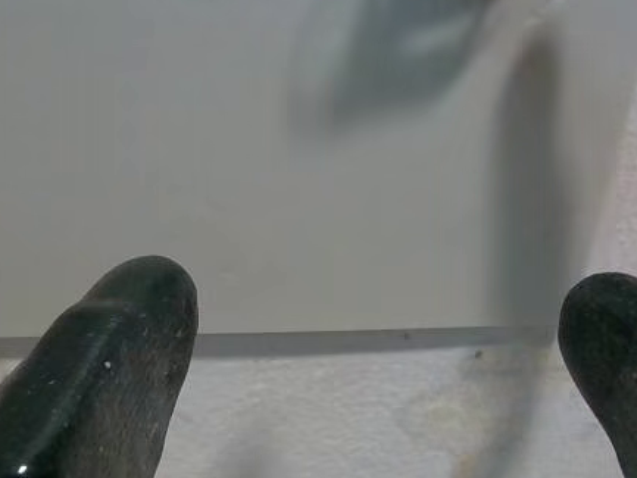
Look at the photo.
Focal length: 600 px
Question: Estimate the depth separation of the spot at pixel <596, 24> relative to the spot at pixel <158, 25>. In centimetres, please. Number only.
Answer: 2.5

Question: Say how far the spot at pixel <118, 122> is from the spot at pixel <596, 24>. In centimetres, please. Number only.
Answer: 15.1

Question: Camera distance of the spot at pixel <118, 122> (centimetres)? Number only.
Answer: 17.1

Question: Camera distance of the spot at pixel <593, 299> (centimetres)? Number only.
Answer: 9.3

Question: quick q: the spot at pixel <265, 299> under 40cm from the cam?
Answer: Yes

